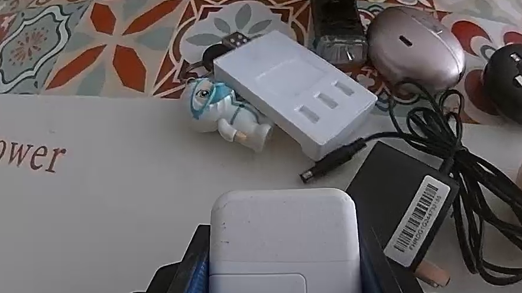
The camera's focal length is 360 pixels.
Operator: Would a hand coming straight in from the left edge of the frame pass the white USB hub's horizontal position before reaching the grey mouse's?
Robot: yes
Operator: Turning the picture a quarter turn clockwise, is the white charger cube at (285,264) then above or below the grey mouse?
Robot: above
Operator: Which side edge of the image does the black power adapter manage to be nearer to than the white charger cube at (285,264), left or right?
Robot: right
Operator: If someone said the white USB hub is nearer the camera than the white charger cube at (285,264), would they be wrong or right?
Robot: wrong
Operator: Using a camera frame where z increases straight out from the lens, is the z value of the white charger cube at (285,264) larger than that of the white USB hub?
Robot: no
Operator: Treating the picture as a map oriented with north at the top, which is further south: the grey mouse or the black power adapter?
Robot: the black power adapter
